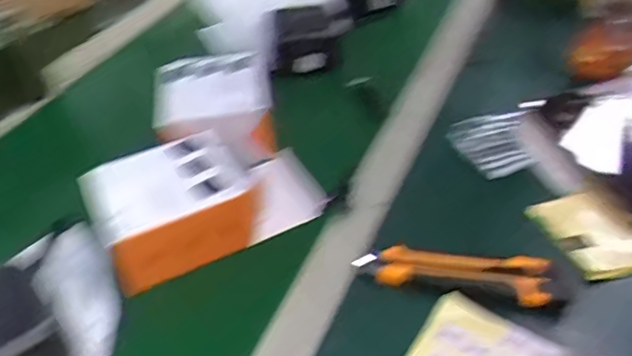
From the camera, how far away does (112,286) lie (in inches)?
18.08

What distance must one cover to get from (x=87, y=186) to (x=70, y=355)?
0.135 m

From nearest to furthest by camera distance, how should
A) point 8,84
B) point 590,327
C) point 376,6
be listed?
1. point 590,327
2. point 8,84
3. point 376,6

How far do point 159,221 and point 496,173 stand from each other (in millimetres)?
315

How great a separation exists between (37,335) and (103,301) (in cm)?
5.0

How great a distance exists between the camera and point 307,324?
43.9 centimetres

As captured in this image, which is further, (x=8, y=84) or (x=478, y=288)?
(x=8, y=84)

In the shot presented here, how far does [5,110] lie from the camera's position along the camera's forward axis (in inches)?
26.70

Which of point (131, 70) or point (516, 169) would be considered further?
point (131, 70)

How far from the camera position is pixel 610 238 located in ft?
1.609

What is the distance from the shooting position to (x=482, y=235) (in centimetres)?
52.0

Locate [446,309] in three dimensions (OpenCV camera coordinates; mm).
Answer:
(99, 100, 449)

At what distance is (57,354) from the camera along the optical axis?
0.431 m

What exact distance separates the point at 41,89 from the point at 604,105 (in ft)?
2.167

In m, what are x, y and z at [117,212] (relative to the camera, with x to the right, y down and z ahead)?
(-0.160, 0.028, 0.477)

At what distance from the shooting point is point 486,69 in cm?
81.7

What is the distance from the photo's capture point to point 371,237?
0.511m

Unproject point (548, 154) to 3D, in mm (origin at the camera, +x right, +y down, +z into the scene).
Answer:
(227, -23, 577)

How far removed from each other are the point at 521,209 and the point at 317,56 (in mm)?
314

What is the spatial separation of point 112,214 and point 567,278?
362 millimetres

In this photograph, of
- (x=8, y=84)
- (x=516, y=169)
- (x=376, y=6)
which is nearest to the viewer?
(x=516, y=169)

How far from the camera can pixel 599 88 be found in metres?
0.649

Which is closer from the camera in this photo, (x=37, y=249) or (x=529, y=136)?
(x=37, y=249)
